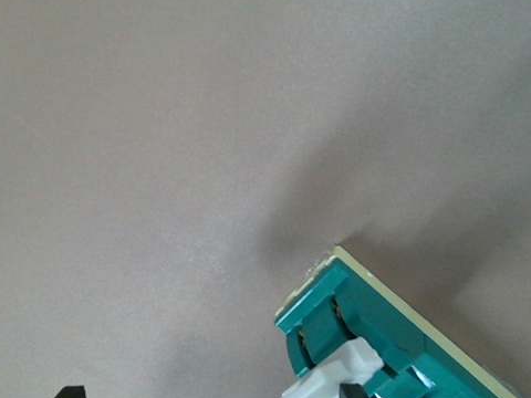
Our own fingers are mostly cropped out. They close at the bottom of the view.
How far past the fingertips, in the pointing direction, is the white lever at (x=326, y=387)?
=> Around 0.6 centimetres forward.
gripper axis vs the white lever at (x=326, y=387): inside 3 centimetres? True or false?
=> false
